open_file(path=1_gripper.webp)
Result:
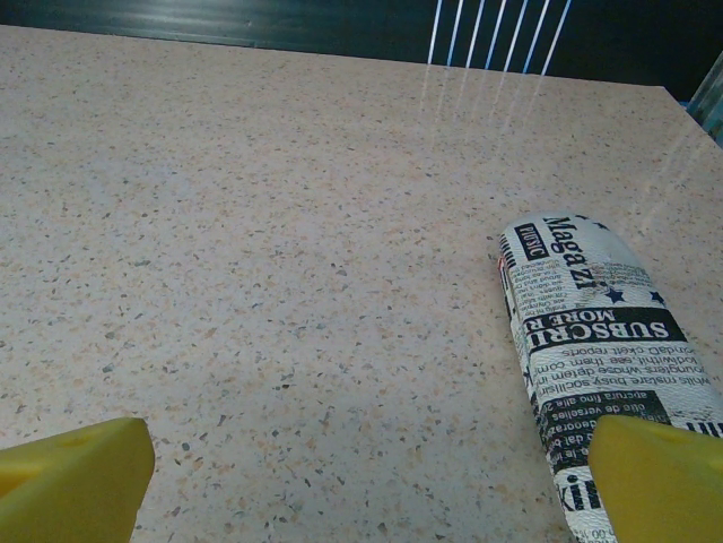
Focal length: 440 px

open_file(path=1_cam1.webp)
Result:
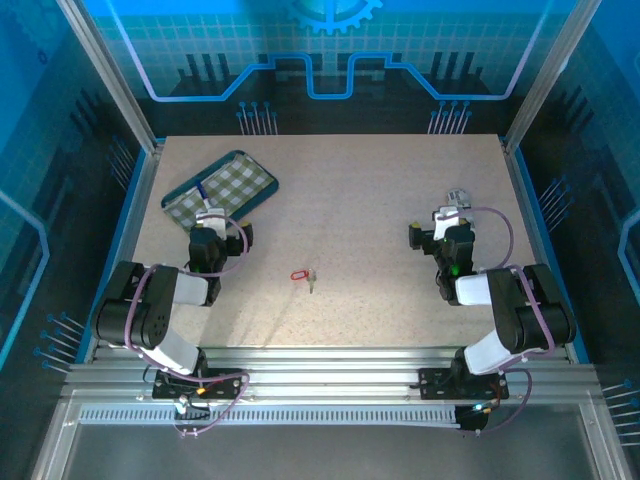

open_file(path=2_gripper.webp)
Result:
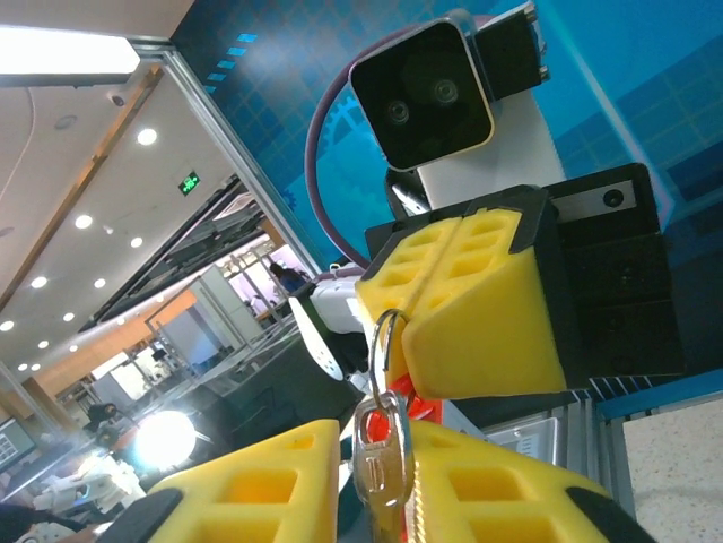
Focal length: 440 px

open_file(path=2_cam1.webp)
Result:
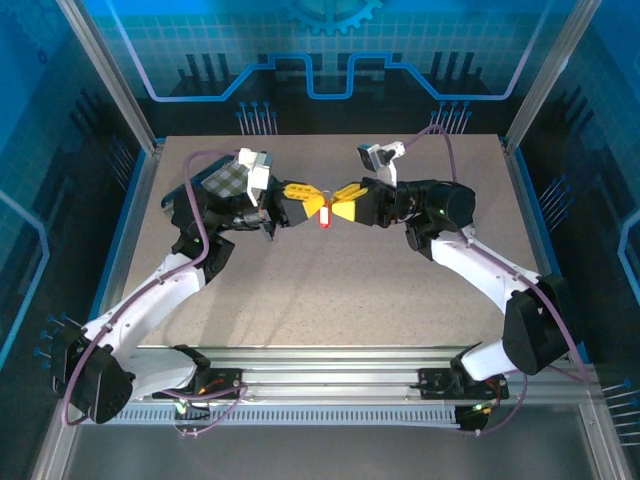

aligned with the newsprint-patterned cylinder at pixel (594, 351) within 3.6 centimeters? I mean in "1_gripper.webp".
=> No.
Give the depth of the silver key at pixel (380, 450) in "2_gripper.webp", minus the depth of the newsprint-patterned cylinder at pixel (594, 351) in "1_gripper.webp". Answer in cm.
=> -7.8 centimeters.
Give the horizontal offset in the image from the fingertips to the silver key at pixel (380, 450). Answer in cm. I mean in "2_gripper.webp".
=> Right 0.2 centimeters.
